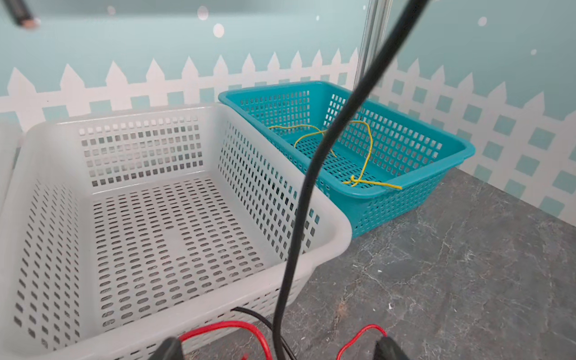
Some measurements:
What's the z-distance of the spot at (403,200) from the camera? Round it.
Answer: approximately 0.42 meters
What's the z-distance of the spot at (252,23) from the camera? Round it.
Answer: approximately 0.58 meters
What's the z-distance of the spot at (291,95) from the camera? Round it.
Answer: approximately 0.63 meters
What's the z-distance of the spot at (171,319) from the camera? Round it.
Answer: approximately 0.18 meters
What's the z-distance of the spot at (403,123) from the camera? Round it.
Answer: approximately 0.53 meters
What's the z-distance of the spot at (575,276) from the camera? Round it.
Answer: approximately 0.40 meters
